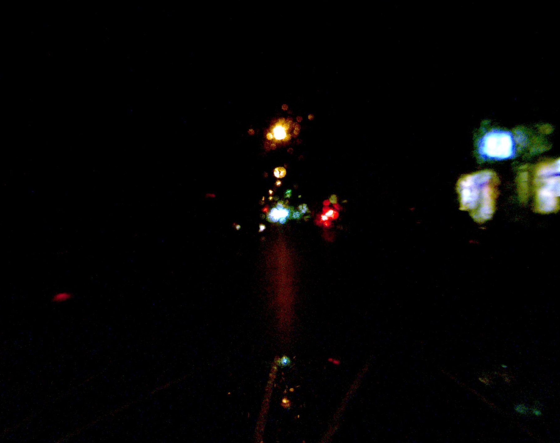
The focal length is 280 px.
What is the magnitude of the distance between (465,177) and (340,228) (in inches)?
357

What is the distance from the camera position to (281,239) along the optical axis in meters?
17.1

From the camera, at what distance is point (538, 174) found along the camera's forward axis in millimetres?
8748

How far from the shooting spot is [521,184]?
1022cm

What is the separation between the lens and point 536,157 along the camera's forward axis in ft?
28.2

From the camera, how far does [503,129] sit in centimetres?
1010

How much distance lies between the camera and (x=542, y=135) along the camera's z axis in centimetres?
858

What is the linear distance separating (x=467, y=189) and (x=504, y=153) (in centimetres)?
275

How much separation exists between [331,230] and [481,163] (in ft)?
42.8

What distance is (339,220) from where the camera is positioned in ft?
66.3

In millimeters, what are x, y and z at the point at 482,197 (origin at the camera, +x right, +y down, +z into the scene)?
(9048, -1037, 12488)

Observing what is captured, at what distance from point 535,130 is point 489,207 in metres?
3.91

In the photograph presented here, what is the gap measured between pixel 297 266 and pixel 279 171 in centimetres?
4358

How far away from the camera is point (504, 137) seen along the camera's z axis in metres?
9.64

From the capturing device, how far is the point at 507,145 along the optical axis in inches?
381

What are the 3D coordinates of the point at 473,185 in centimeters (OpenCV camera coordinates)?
(820, -151, 1188)

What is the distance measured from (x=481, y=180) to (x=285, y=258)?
8.55m

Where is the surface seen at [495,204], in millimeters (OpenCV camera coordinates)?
(8117, -651, 10573)
